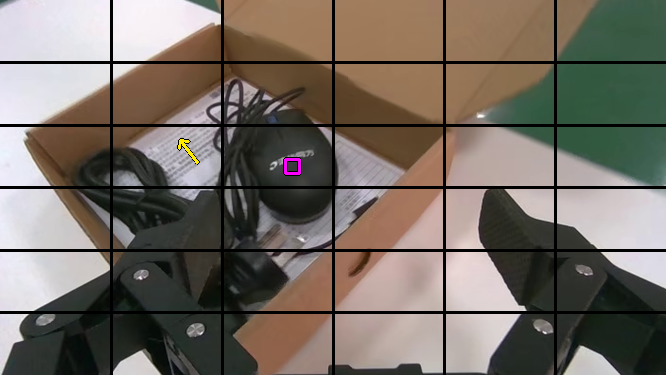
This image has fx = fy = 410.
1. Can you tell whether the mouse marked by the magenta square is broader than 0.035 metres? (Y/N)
Y.
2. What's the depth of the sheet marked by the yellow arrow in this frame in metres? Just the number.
0.353
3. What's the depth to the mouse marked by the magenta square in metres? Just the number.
0.277
